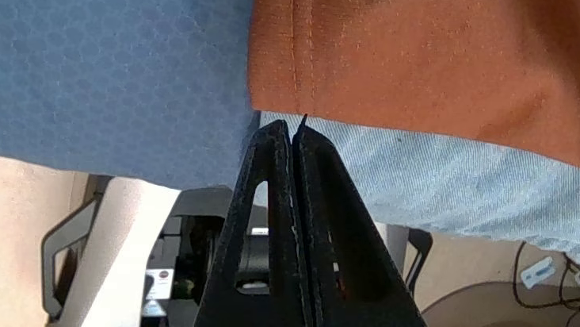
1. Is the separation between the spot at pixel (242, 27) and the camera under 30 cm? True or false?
true
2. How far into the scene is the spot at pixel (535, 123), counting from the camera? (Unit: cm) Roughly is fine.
24
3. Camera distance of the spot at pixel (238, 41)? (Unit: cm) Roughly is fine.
21
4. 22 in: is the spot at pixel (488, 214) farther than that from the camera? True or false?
false
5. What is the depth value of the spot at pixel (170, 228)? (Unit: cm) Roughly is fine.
73
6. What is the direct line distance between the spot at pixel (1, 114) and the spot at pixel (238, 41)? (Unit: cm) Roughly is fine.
11
